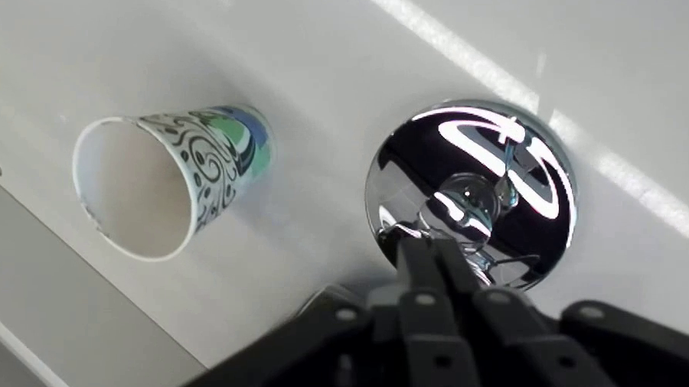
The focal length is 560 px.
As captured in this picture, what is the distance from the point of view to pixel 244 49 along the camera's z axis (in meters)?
0.394

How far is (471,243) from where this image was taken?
0.353 meters

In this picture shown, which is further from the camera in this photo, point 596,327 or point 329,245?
point 329,245

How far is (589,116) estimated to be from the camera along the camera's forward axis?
1.044ft

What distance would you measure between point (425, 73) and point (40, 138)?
36.7cm

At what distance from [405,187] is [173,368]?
29.3cm

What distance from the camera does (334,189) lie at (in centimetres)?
40.0

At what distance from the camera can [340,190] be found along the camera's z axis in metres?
0.397

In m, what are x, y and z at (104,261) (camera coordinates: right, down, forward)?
(-0.230, 0.066, 0.528)

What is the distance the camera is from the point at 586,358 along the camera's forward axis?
0.098 meters

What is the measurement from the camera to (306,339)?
10.9cm

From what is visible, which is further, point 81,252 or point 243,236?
point 81,252

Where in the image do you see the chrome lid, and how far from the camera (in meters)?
(475, 193), 0.343 meters

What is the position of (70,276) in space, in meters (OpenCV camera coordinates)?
(-0.260, 0.079, 0.521)

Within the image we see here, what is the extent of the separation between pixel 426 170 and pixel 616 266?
125 mm

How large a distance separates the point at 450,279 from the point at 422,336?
0.040m

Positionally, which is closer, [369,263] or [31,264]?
[369,263]

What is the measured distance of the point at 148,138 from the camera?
0.344m
